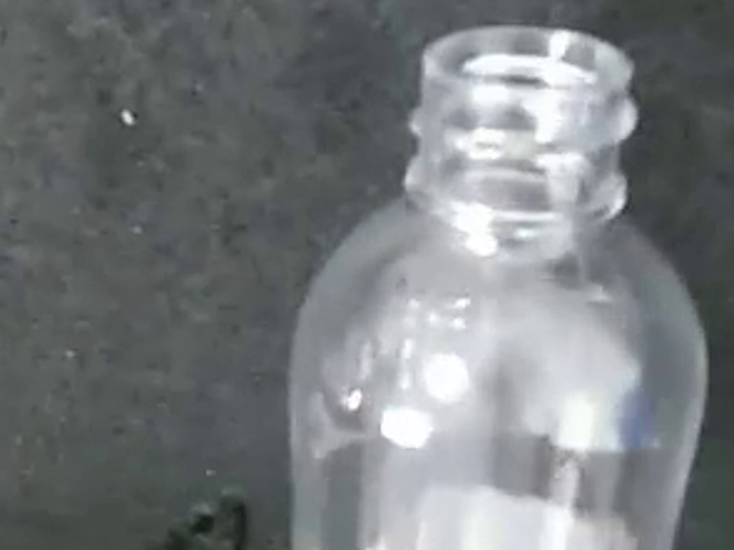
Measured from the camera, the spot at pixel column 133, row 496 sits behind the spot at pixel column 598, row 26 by 0.047 metres.
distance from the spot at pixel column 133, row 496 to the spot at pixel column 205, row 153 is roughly 0.057 metres
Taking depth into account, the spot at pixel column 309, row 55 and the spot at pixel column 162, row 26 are 0.017 metres apart.
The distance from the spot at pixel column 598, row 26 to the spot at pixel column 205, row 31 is 0.043 metres.
